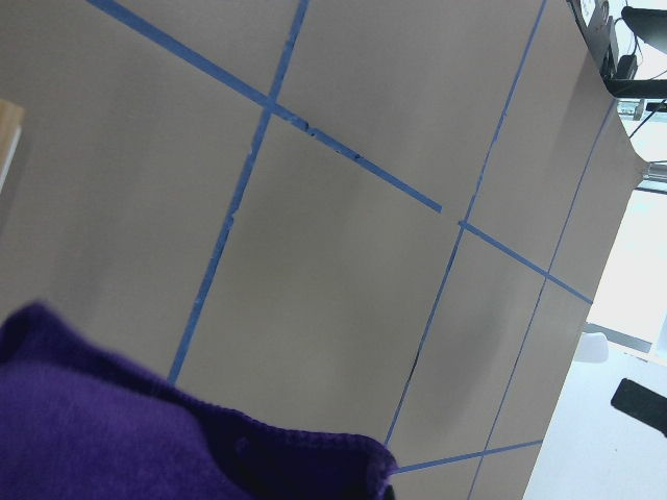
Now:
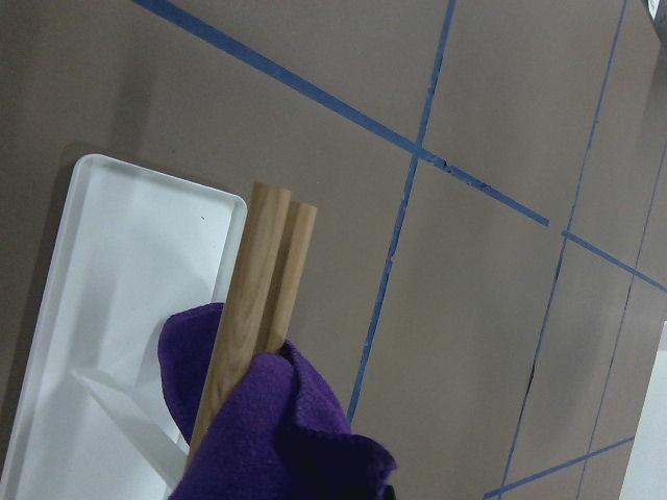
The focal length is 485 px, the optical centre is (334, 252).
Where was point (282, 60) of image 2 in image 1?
out of view
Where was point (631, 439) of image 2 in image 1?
[538, 442]
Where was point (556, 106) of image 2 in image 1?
[453, 89]
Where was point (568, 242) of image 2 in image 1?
[466, 232]
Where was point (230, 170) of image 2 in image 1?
[7, 84]
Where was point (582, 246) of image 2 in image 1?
[482, 239]
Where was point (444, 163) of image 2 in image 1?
[306, 124]
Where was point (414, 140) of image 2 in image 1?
[266, 92]
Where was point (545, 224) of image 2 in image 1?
[437, 210]
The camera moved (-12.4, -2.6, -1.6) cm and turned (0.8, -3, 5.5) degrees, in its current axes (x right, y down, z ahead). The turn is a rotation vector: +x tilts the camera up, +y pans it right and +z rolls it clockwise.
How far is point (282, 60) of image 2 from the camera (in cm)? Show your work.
In image 1: out of view, so can't triangulate
Estimated depth ≈ 33.6 cm
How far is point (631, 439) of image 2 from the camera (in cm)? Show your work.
In image 1: (538, 442)
Lens distortion: small
Without the rotation = (538, 442) rotated by (-0.8, 3, -5.5) degrees = (588, 432)
Disparity in x = 588 − 631 = -43 px
Pixels from centre = 588 − 334 = 254 px
Depth = (focal length × move right − pixels from centre × move ahead) ÷ disparity = (485 × (-12.4) − 254 × (-1.6)) ÷ (-43) = (-6014 − (-406.4)) ÷ (-43) = -5607.6 ÷ (-43) = 130.4 cm
